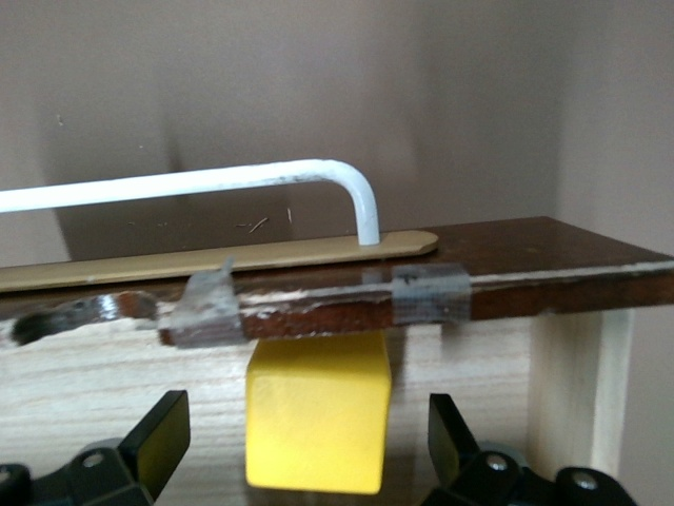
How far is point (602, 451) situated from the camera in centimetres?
13.6

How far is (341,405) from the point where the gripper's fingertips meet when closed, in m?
0.024

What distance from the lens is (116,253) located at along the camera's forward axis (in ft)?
1.001

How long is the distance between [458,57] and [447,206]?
0.318 ft

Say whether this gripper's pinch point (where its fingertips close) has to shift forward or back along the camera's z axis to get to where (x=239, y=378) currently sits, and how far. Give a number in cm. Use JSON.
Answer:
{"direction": "forward", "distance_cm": 3.1}

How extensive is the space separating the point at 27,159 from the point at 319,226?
0.213 metres

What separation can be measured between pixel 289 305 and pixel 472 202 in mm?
215

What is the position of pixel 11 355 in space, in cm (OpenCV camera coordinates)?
(-15.7, 4.8, 19.3)

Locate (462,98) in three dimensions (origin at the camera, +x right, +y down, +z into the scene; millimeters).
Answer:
(82, -103, 269)

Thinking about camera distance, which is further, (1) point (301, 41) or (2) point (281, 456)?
(1) point (301, 41)

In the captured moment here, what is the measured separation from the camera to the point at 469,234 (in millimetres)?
156

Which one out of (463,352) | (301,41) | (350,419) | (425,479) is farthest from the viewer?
(301,41)

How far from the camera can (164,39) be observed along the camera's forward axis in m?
0.263

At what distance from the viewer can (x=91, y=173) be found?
28.9 centimetres

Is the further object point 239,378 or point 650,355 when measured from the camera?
point 650,355

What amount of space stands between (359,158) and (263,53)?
0.303 ft

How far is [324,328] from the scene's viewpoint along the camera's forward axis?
0.359 feet

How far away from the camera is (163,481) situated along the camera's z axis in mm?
128

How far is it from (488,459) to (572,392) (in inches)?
2.45

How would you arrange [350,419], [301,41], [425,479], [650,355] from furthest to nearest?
1. [650,355]
2. [301,41]
3. [425,479]
4. [350,419]

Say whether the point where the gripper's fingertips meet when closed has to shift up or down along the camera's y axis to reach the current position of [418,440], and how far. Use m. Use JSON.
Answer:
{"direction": "down", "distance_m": 0.032}

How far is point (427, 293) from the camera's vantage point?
0.105 m

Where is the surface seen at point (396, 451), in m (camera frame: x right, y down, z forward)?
(0.028, 0.098, 0.202)

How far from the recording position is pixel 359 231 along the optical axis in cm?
14.0

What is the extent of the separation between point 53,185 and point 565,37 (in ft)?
1.192

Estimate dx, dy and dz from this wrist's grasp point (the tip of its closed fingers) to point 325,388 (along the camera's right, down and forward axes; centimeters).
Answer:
(0.6, -1.3, -2.1)

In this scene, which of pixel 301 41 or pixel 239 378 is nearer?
pixel 239 378
